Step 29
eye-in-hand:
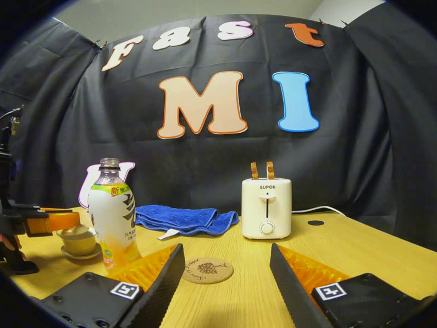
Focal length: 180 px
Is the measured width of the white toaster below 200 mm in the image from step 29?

Yes.

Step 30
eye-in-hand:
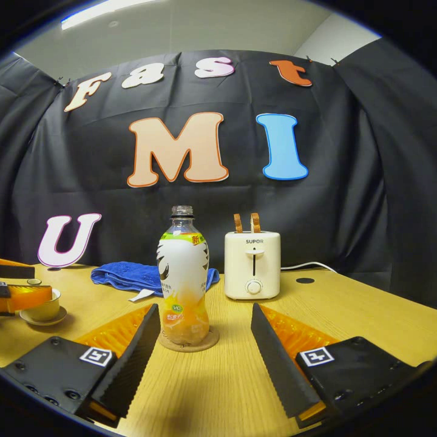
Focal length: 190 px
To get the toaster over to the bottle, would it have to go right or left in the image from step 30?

Left.

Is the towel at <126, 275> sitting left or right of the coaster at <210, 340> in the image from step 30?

Left.

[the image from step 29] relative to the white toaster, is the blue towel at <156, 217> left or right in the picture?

Left.

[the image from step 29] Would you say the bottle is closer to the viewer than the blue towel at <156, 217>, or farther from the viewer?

Closer.

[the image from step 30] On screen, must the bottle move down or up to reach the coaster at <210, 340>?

Down.

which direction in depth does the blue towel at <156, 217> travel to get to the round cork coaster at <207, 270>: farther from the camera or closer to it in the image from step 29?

Closer.

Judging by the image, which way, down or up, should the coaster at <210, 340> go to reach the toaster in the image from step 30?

Up.

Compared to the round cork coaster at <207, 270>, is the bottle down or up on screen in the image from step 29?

Up.

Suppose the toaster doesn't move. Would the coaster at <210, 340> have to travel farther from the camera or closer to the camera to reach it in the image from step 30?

Farther.

